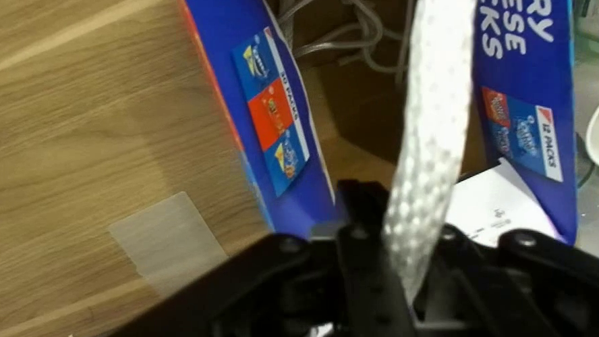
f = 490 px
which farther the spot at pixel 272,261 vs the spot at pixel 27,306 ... the spot at pixel 27,306
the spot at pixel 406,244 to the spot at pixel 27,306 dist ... 55.6 cm
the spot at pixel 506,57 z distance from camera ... 28.5 cm
